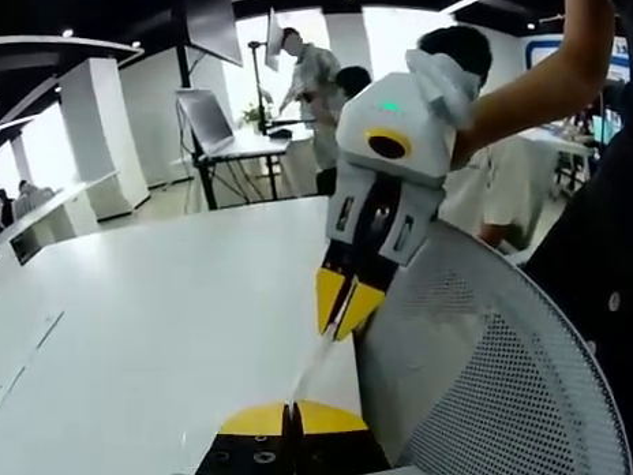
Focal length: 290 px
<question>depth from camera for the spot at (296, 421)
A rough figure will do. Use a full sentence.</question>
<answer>Relative to the camera, the spot at (296, 421) sits at a depth of 4 inches.</answer>
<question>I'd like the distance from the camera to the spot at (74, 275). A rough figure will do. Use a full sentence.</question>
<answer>From the lens, the spot at (74, 275) is about 23 inches away.</answer>
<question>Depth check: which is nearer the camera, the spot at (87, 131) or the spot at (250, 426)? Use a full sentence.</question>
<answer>Measured from the camera, the closer of the spot at (87, 131) and the spot at (250, 426) is the spot at (250, 426).</answer>
